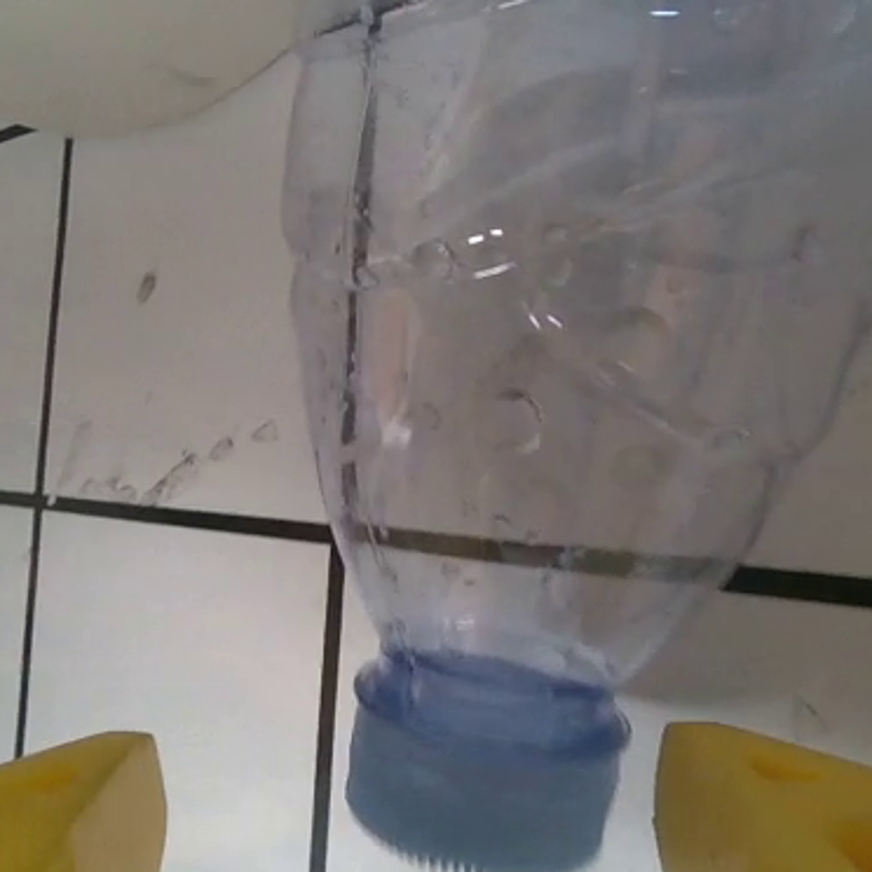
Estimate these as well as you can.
Suppose a robot labels objects in order along a horizontal pass, and the blue-capped bottle at 620,106 gets a later label than the blue cap at 486,758. Did it start at the right or left?
Answer:
left
To separate the blue-capped bottle at 620,106 from the blue cap at 486,758 by inserting the gripper between them, on which side of the blue-capped bottle at 620,106 does it enter in the image, right or left?
Answer:
left
